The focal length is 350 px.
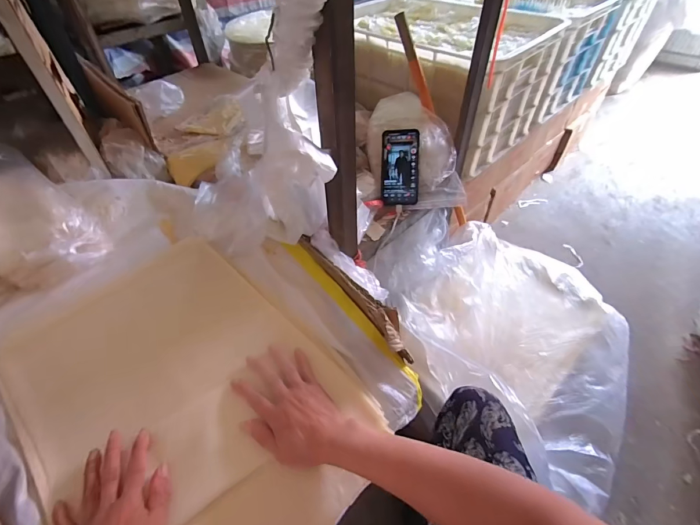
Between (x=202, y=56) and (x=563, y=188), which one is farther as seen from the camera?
(x=563, y=188)

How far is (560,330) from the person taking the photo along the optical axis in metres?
0.820

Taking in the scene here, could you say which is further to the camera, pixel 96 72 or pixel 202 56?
pixel 202 56

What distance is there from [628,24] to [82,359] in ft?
5.994

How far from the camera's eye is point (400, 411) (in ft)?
1.633

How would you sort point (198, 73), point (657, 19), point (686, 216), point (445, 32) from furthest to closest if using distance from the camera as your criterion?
point (657, 19)
point (686, 216)
point (198, 73)
point (445, 32)

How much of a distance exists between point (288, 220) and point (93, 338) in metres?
0.337

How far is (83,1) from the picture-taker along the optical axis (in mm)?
1026

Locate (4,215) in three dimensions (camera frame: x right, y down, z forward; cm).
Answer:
(-57.8, -8.1, 55.8)

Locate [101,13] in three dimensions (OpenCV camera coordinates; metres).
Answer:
(-0.826, -0.832, 1.083)

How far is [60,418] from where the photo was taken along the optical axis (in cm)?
44.3

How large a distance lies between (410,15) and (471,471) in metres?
1.248

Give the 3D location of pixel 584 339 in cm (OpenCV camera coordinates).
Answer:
(53.1, 17.1, 81.5)

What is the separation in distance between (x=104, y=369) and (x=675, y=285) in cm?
157.6

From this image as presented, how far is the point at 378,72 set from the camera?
3.039 ft

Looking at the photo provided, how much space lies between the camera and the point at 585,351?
0.807 meters

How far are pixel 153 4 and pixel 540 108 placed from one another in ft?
4.243

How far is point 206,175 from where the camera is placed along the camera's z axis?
78.9 cm

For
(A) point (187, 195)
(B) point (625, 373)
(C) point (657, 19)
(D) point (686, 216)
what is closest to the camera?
(A) point (187, 195)

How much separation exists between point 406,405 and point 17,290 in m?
0.651

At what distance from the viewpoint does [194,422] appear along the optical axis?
0.434 m

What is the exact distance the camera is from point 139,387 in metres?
0.464
